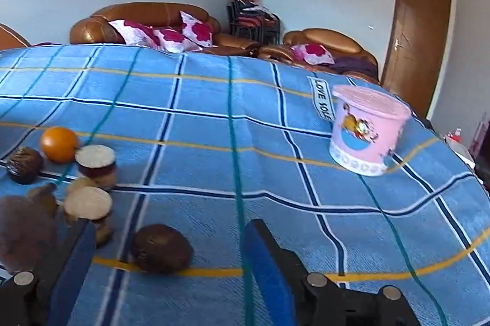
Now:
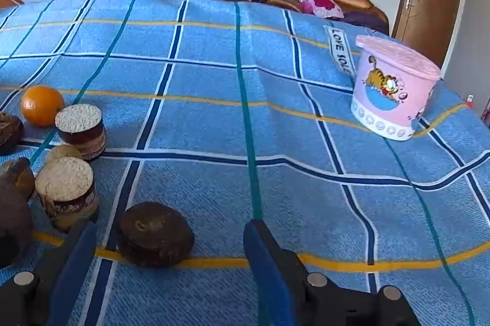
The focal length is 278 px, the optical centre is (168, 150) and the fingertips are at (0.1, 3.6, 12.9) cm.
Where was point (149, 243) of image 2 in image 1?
[157, 254]
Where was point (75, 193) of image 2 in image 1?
[98, 215]
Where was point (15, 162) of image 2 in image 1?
[43, 188]
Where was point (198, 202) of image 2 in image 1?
[195, 227]
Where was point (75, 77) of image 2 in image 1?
[86, 121]
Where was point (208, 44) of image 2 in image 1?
[204, 96]
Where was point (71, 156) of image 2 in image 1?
[92, 186]
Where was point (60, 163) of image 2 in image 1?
[83, 191]
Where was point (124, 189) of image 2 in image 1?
[133, 216]
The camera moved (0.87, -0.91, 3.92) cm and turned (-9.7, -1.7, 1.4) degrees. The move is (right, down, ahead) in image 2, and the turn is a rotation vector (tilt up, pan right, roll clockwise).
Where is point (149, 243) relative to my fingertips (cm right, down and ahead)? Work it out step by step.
In image 1: (157, 254)
Lens distortion: too large to triangulate
Depth ≈ 12.1 cm
Right of the camera ≈ -0.8 cm
Down from the camera ≈ 4.2 cm
Offset = (right, down, depth) − fingertips = (-0.8, 4.2, 12.1) − (0.1, 3.6, 12.9) = (-0.9, 0.6, -0.8) cm
Would the fingertips close on that exact spot? yes
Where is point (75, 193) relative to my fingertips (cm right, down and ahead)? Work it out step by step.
In image 1: (98, 215)
Lens distortion: small
Corrected for the turn = (98, 215) rotated by (9.7, 1.7, -1.4) degrees = (109, 168)
Parallax in x = 109 − 75 = 34 px
Pixels from centre = 109 − 168 = -59 px
Depth = (focal length × move right − pixels from centre × move ahead) / parallax = (278 × 0.87 − (-59) × 3.92) / 34 = (241.86 − (-231.28)) / 34 = 473.14 / 34 = 13.9 cm
Right of the camera ≈ -4.8 cm
Down from the camera ≈ 2.3 cm
Offset = (right, down, depth) − fingertips = (-4.8, 2.3, 13.9) − (0.1, 3.6, 12.9) = (-4.9, -1.3, 1.0) cm
Would the fingertips close on that exact spot? maybe
